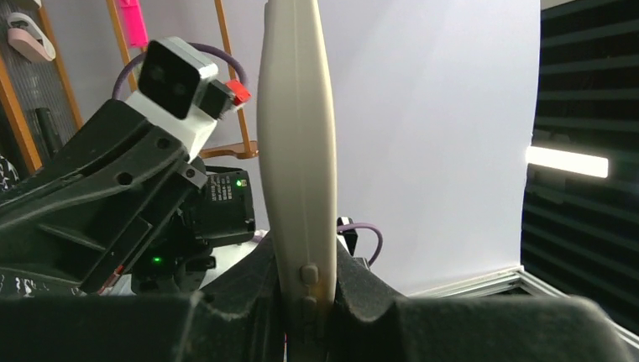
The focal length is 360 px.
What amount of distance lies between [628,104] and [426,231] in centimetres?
205.0

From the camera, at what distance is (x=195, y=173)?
23.3 cm

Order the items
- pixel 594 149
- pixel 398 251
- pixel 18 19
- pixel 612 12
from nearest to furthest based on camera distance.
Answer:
pixel 18 19, pixel 398 251, pixel 612 12, pixel 594 149

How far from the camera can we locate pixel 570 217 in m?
2.606

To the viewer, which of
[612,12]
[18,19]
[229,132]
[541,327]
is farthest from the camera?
[612,12]

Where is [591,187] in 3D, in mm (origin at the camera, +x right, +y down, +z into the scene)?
(1812, 45, 2443)

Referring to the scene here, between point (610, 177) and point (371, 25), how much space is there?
2.381 metres

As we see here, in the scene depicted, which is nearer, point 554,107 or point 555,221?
point 554,107

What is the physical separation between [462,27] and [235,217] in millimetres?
687

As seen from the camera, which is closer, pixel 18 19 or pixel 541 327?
pixel 541 327

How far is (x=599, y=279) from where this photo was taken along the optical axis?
2512mm

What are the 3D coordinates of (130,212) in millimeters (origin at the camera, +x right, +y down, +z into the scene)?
(-108, 18, 204)

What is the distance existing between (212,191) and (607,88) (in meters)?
2.669

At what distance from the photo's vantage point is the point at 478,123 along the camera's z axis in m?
0.825

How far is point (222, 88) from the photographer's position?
24.6 centimetres

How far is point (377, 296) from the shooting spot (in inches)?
3.00

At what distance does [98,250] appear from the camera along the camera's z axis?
0.640 feet

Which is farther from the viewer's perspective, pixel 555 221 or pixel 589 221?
pixel 555 221

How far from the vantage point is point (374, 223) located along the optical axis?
83.9 centimetres

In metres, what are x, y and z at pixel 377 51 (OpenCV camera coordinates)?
(0.117, -0.263, 0.744)

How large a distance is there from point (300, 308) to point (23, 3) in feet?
2.033

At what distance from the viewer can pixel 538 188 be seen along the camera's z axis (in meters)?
2.777

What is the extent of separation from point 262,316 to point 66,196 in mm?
146
